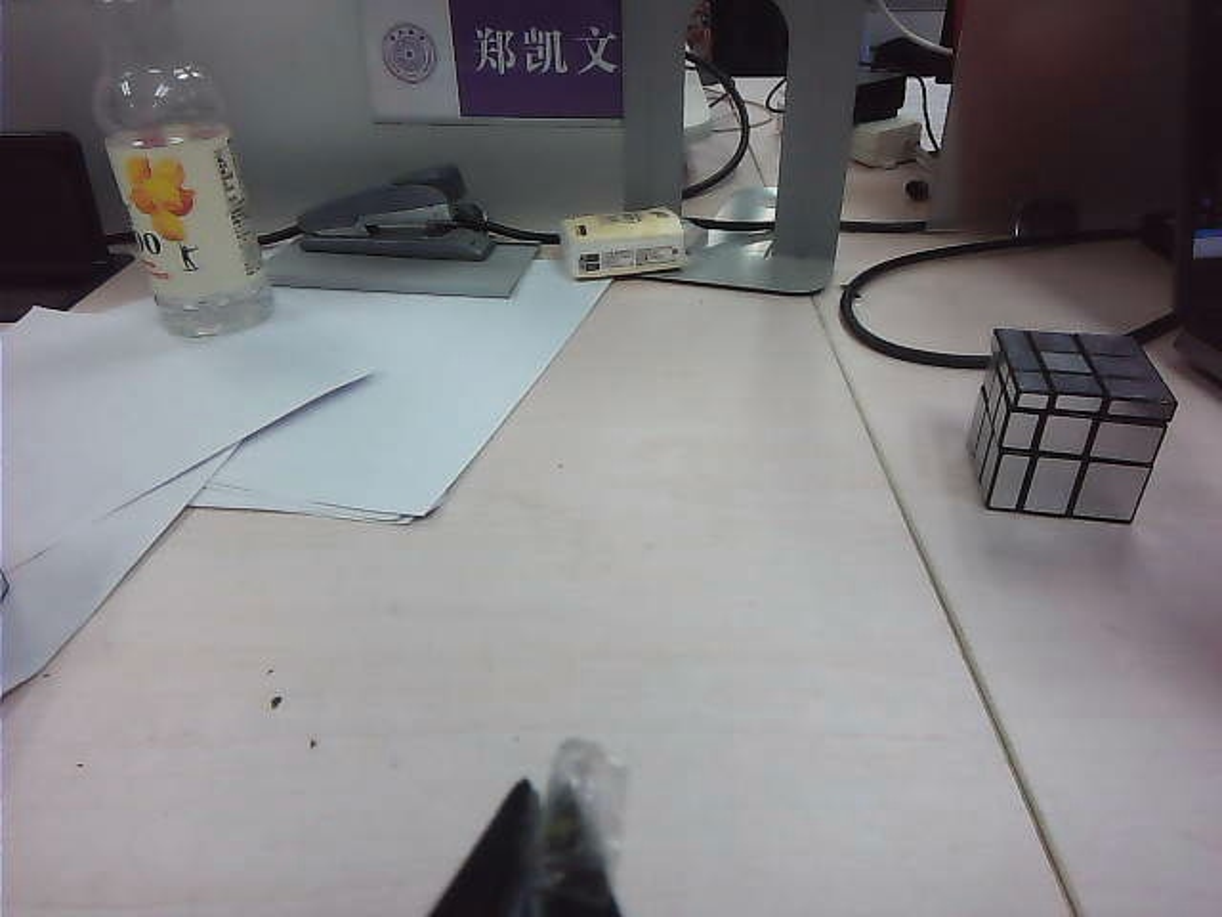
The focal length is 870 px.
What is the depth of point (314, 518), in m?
0.36
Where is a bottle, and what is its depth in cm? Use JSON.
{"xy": [159, 109], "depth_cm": 45.6}
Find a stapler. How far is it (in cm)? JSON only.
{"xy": [409, 218], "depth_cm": 60.3}
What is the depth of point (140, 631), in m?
0.31
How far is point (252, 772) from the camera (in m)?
0.26
